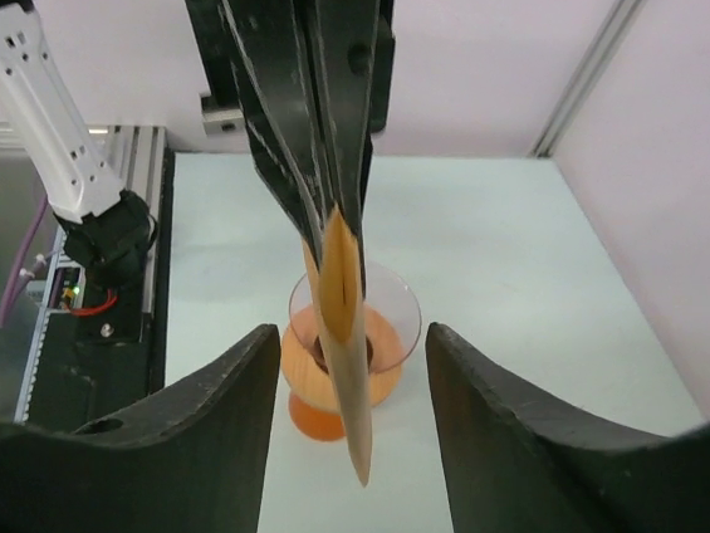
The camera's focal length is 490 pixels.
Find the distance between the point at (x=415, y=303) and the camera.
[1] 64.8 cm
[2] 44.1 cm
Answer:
[2]
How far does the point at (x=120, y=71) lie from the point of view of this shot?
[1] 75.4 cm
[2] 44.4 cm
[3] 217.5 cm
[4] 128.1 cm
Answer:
[1]
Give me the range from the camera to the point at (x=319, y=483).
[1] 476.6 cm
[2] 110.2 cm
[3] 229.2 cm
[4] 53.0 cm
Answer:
[4]
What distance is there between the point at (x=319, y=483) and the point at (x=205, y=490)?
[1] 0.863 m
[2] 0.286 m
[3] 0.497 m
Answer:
[3]
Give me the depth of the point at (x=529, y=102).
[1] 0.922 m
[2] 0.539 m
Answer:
[1]
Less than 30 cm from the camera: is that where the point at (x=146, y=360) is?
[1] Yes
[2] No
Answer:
[2]
